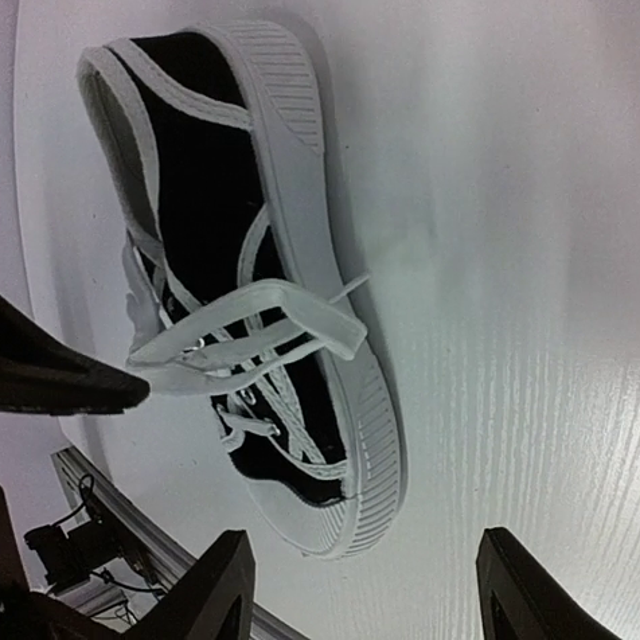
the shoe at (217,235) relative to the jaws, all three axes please Left by 48 mm, up by 48 mm and forward by 83 mm.
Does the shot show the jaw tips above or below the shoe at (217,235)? Below.
